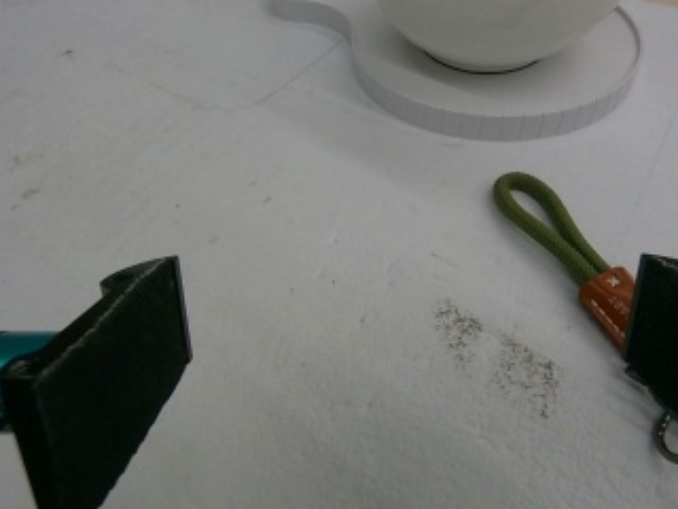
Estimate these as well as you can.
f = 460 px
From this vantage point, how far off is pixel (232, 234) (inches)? 8.4 inches.
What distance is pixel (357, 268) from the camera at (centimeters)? 19.4 centimeters.
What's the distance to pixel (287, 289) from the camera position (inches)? 7.5 inches.
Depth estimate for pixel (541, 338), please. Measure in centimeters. 16.7 centimeters.
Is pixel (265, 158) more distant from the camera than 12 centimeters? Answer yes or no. Yes.
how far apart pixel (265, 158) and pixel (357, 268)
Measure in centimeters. 8.7 centimeters.
